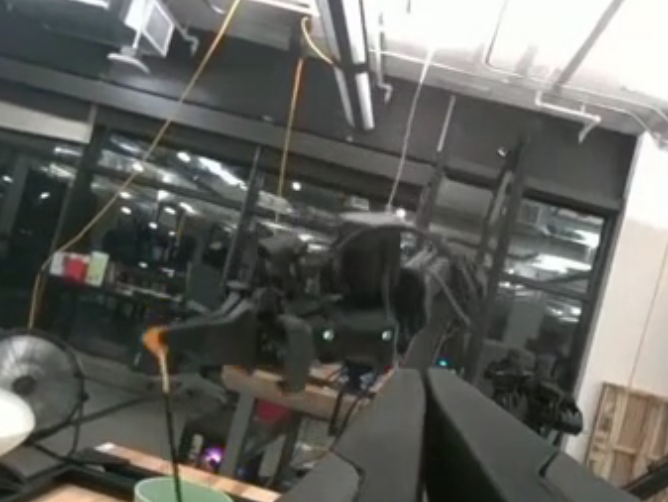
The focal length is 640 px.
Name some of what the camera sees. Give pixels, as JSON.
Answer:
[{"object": "green cup", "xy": [193, 501]}, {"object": "thin brush", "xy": [169, 417]}]

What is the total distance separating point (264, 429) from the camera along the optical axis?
2.524 m

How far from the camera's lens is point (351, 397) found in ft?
6.260

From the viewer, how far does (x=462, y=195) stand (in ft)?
15.230

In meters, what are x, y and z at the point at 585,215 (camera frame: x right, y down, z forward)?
(1.869, -0.264, 4.674)

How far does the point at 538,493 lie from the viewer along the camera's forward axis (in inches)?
2.42

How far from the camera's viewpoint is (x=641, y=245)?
4.500m

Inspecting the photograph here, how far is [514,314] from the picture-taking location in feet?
15.275

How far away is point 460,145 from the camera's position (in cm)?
474.5

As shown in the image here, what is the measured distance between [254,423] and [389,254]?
158.1cm

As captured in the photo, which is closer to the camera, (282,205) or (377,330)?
(377,330)

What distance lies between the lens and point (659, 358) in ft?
14.422

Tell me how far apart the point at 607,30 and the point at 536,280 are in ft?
5.933

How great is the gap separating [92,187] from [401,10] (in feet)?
8.131

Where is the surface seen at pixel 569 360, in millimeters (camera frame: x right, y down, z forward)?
(1720, 795, 4548)

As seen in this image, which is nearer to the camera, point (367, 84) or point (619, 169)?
point (367, 84)

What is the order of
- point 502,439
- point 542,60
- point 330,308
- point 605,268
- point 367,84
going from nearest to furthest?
point 502,439, point 330,308, point 367,84, point 542,60, point 605,268

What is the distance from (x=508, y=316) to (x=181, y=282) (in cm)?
235.1
